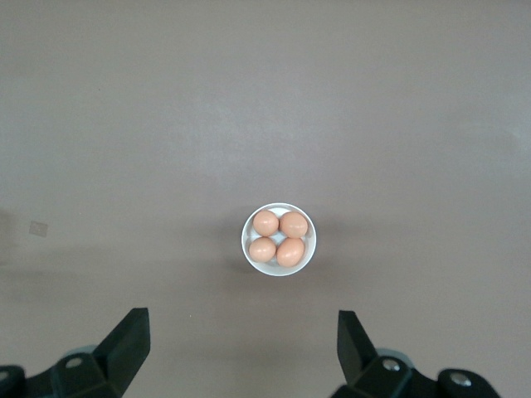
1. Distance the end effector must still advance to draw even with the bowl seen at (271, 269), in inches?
That'd be 14.0 inches.
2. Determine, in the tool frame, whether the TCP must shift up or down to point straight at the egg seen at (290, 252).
In the gripper's own frame, pointing straight at the egg seen at (290, 252) requires the gripper to move down.
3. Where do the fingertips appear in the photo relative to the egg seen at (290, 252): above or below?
In the photo, the fingertips are below the egg seen at (290, 252).
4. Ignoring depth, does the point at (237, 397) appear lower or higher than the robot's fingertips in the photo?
The point at (237, 397) is lower in the photo.
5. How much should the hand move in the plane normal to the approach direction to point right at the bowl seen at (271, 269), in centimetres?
Move 2.1 centimetres to the right and 9.5 centimetres down.
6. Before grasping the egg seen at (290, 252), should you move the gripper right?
Yes.
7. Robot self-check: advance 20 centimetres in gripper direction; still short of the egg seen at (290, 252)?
Yes.
